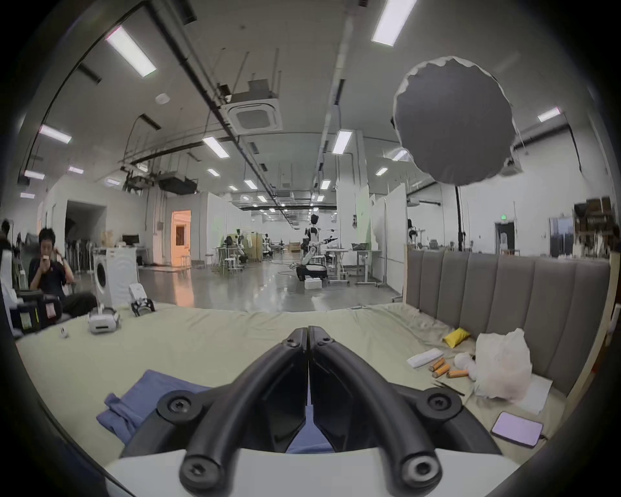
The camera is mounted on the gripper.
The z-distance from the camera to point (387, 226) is 10.8 feet.
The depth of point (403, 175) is 24.7 feet.
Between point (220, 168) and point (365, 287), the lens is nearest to point (365, 287).
